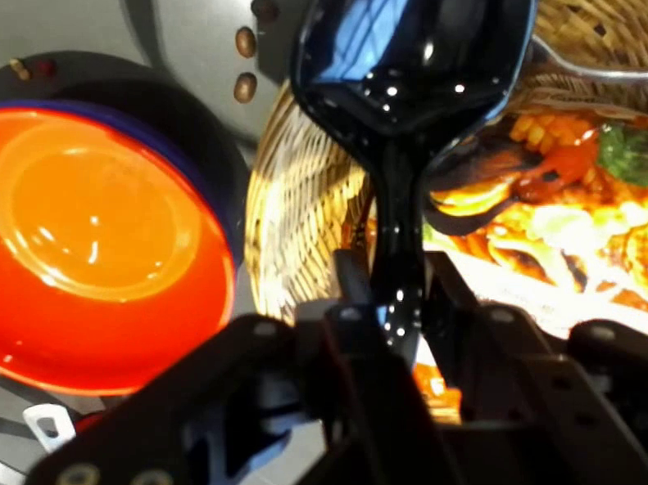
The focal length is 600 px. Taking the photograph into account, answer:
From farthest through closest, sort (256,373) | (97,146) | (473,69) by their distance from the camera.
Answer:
(97,146) → (473,69) → (256,373)

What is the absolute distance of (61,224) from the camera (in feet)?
0.912

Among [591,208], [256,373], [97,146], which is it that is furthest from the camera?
[97,146]

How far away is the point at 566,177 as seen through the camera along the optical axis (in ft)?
0.639

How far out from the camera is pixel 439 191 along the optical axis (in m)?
0.204

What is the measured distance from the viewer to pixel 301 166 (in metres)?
0.218

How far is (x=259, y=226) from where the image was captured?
0.697ft

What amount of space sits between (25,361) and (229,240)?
12.0 cm

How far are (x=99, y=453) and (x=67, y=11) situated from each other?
0.660 feet

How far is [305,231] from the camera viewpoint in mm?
239

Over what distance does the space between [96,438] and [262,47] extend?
0.606ft

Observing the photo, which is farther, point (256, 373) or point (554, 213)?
point (554, 213)

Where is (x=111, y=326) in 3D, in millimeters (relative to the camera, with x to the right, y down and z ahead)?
(-105, 42, 292)

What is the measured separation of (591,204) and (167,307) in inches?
7.52

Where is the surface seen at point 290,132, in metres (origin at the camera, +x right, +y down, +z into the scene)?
(-0.012, -0.037, 0.202)

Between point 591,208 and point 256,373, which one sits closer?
point 256,373

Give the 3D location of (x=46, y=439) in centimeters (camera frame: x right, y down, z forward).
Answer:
(-13.7, 9.7, 29.0)

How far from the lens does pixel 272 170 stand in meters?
0.207

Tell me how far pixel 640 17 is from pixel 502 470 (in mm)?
163

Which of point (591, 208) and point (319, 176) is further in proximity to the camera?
point (319, 176)

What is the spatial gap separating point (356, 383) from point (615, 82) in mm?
144

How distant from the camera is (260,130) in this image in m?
0.258

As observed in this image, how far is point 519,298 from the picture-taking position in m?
0.218
